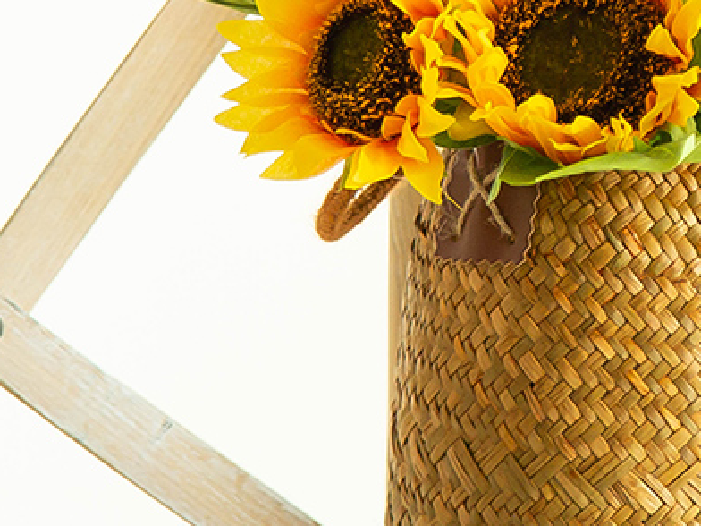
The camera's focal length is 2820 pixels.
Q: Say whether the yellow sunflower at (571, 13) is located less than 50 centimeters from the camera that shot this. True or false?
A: false
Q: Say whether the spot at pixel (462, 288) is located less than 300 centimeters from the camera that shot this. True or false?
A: true
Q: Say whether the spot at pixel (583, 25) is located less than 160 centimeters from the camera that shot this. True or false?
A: true
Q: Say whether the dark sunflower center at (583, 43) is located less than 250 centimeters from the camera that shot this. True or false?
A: true
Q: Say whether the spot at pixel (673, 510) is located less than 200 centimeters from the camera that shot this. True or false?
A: true
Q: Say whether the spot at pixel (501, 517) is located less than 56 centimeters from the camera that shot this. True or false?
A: false
